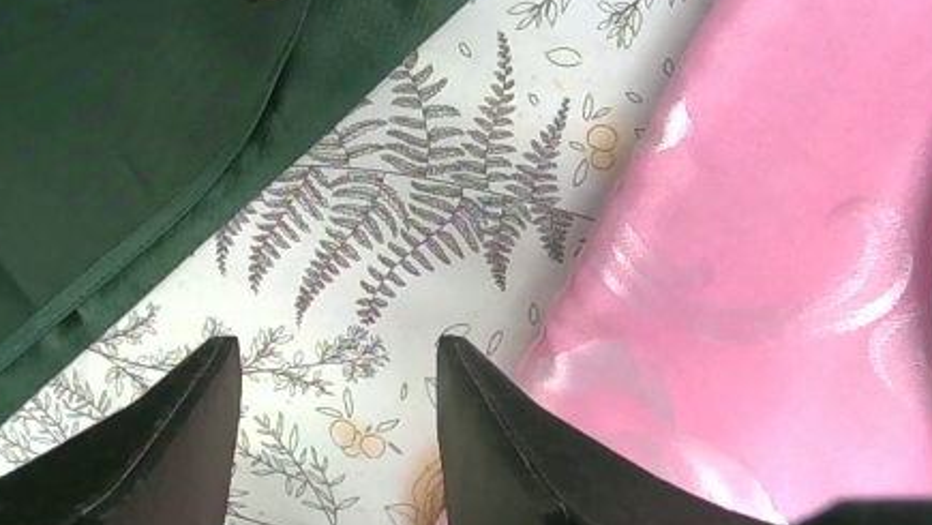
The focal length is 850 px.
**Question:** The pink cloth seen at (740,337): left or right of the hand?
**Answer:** Easy: right.

